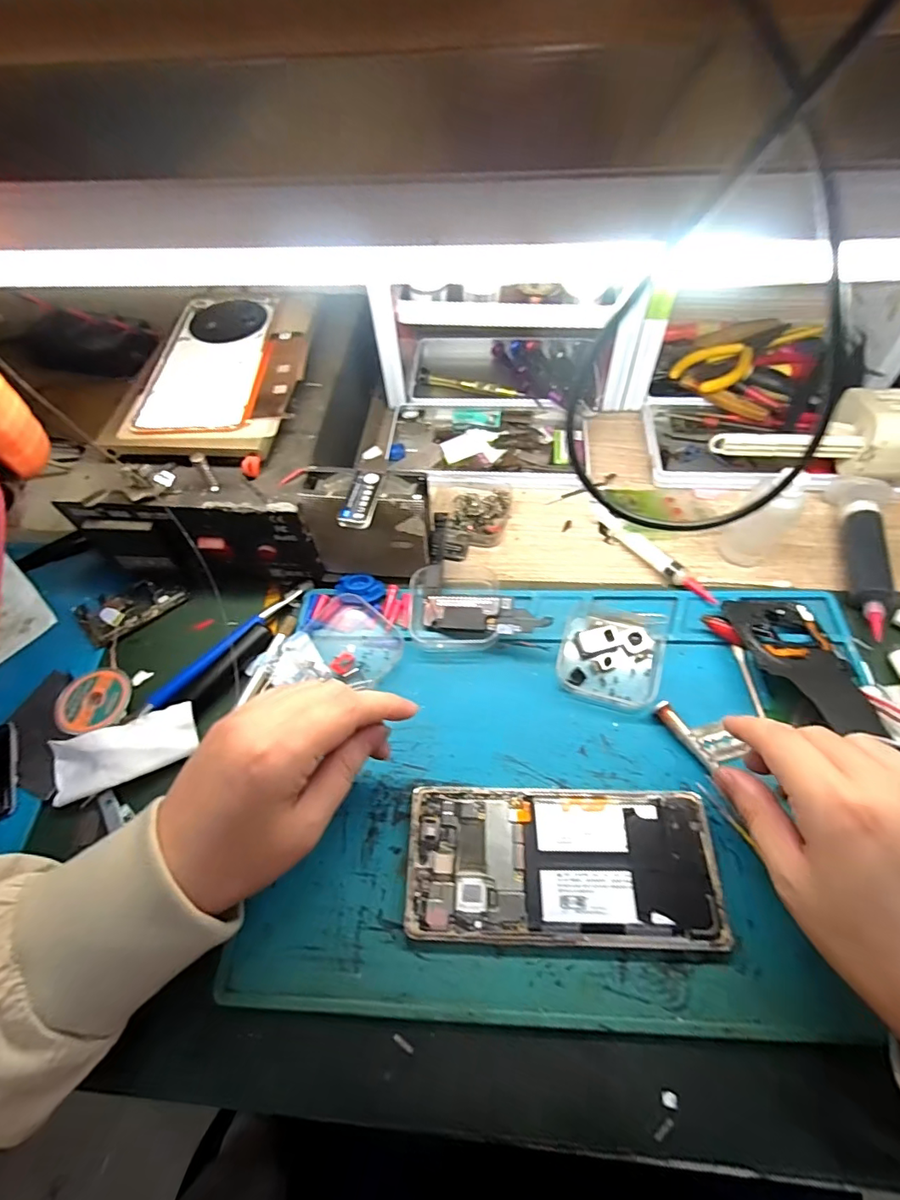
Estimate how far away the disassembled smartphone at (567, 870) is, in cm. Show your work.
Edge pixels: (406, 865), (720, 876)
Real span across the view ≈ 17.1 cm
Span in the image = √((720 − 406)² + (876 − 865)²) = 314 px
Focal length ≈ 510 px
Distance from the camera = focal length × real span ÷ span in the image = 510 × 17.1 ÷ 314 = 27.8 cm
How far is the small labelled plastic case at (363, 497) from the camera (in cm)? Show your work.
Edge pixels: (366, 471), (352, 529)
Real span across the view ≈ 3.7 cm
Span in the image = √((366 − 352)² + (529 − 471)²) = 60 px
Distance from the camera = focal length × real span ÷ span in the image = 510 × 3.7 ÷ 60 = 31.4 cm
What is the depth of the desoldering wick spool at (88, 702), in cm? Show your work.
Edge pixels: (54, 715), (132, 688)
Real span across the view ≈ 5.5 cm
Span in the image = √((132 − 54)² + (715 − 688)²) = 83 px
Distance from the camera = focal length × real span ÷ span in the image = 510 × 5.5 ÷ 83 = 33.8 cm
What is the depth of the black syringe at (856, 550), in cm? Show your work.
Edge pixels: (863, 478), (875, 641)
Real span across the view ≈ 11.8 cm
Span in the image = √((875 − 863)² + (641 − 478)²) = 163 px
Distance from the camera = focal length × real span ÷ span in the image = 510 × 11.8 ÷ 163 = 36.9 cm
